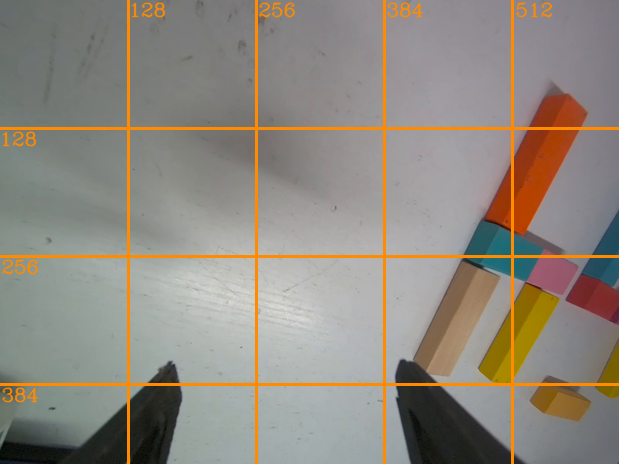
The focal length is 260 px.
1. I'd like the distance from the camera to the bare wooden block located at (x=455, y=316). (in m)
approx. 0.207 m
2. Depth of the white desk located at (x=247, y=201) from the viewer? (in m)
approx. 0.140 m
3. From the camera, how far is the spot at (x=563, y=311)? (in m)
approx. 0.277 m
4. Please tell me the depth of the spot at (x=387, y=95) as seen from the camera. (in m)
approx. 0.150 m
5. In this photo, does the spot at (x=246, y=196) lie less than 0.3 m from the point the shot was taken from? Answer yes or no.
yes
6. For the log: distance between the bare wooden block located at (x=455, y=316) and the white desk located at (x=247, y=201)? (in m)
approx. 0.177 m
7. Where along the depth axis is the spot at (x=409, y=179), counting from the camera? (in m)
approx. 0.170 m
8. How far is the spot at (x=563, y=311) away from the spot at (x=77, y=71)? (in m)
approx. 0.415 m
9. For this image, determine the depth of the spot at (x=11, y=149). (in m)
approx. 0.101 m
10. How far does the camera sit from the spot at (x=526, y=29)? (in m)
approx. 0.168 m
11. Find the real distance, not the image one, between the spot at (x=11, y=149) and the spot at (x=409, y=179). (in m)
approx. 0.201 m
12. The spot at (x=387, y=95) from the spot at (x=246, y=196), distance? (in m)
approx. 0.096 m
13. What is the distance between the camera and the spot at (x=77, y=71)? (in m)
approx. 0.102 m
